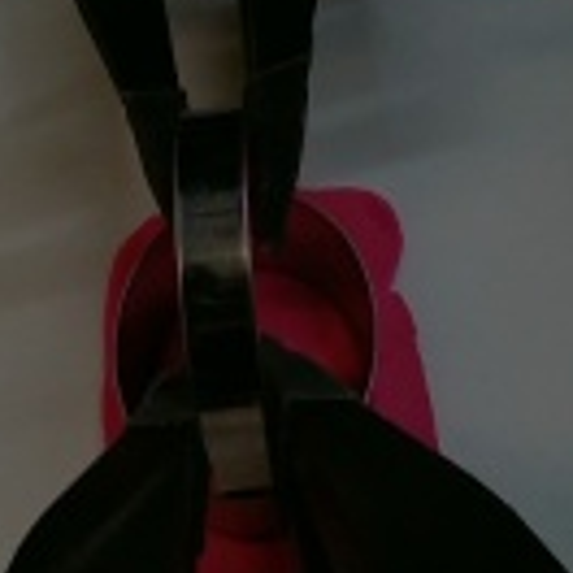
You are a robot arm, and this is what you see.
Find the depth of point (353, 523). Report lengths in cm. about 9.1 cm
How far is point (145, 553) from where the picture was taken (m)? about 0.084 m
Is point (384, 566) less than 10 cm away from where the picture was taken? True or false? true
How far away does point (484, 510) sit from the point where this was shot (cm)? about 9.3 cm
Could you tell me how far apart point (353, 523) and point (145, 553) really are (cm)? about 2.8 cm
